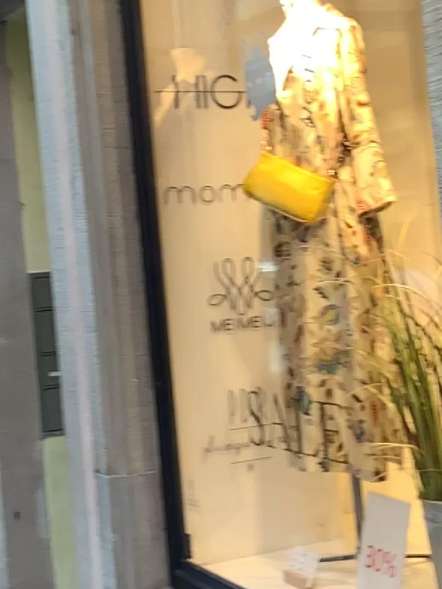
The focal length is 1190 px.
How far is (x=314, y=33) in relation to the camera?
11.0 feet

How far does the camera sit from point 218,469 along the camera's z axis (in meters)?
3.79

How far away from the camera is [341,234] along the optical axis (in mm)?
3298

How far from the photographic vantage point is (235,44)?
12.2ft

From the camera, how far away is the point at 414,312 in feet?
10.1

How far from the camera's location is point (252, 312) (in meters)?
3.83

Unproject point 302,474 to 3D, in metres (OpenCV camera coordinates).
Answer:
(0.26, 0.57, 3.82)

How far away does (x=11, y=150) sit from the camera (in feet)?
15.9

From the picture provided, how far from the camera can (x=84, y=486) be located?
3.68m

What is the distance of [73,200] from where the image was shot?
11.8 feet

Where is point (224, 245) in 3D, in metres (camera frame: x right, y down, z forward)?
(0.01, -0.16, 3.78)
